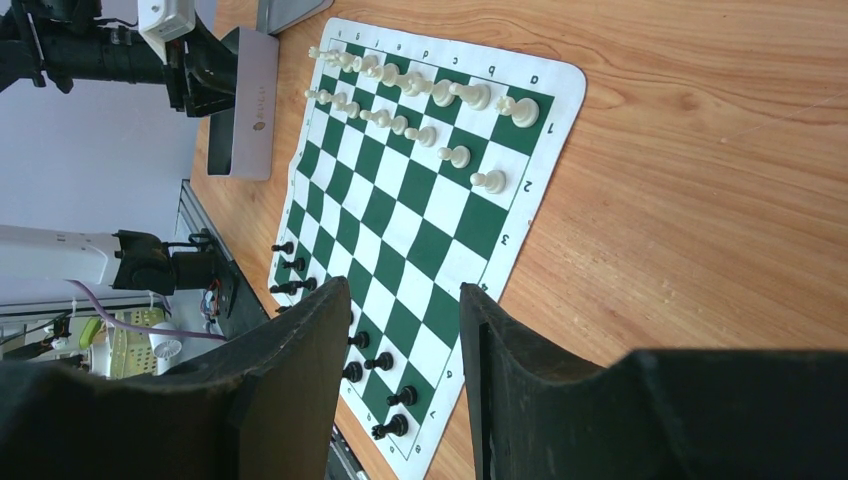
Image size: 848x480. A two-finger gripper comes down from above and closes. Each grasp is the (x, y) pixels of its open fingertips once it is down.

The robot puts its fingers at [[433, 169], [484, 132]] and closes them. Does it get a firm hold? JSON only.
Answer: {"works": true}

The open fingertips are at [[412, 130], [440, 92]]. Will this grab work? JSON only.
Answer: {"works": false, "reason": "misses"}

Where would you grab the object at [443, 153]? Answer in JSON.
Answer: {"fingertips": [[443, 174], [474, 134]]}

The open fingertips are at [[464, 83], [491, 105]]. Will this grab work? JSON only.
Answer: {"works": true}

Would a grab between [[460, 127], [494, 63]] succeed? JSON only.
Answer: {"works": true}

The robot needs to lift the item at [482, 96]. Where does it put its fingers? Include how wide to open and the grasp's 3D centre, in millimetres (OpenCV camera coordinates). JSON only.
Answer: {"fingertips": [[459, 123], [494, 66]], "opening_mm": 44, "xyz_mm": [39, -97, 293]}

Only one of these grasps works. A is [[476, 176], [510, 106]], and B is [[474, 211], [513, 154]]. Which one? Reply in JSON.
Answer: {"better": "B", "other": "slips"}

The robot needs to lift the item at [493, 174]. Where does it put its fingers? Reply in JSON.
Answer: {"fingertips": [[467, 185], [517, 178]]}

